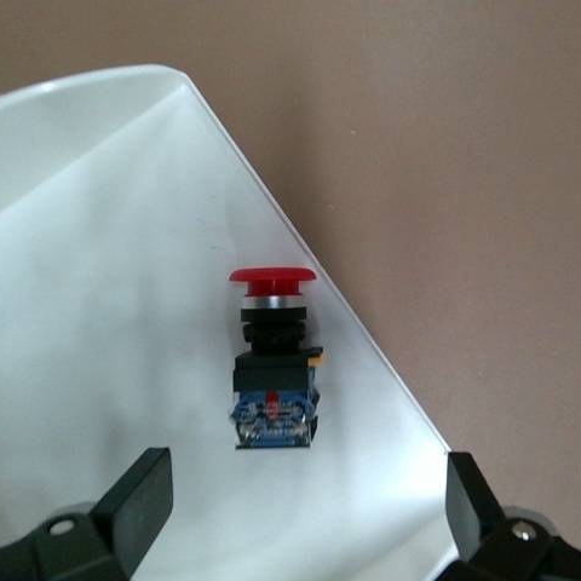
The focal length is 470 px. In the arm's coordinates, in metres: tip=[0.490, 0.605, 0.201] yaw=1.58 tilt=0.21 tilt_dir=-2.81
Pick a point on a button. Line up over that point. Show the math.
Button: at (275, 361)
Going straight down, the gripper lands at: (329, 426)
Offset right in the image ~ -0.022 m
Offset up in the image ~ 0.032 m
Image right, in the arm's axes = (cos(yaw), sin(yaw)) = (cos(1.58), sin(1.58)) = (-0.009, 1.000)
Image up, in the arm's axes = (-sin(yaw), cos(yaw)) = (-1.000, -0.009)
Move = offset right * image right + offset up * image up = -0.022 * (-0.009, 1.000) + 0.032 * (-1.000, -0.009) = (-0.032, -0.022) m
Target = tip + move = (0.490, 0.605) + (-0.032, -0.022) = (0.458, 0.583) m
Distance to move = sqrt((-0.032)**2 + (-0.022)**2) = 0.039 m
Lined up before the move (within 0.02 m)? 0.039 >= 0.02, so no
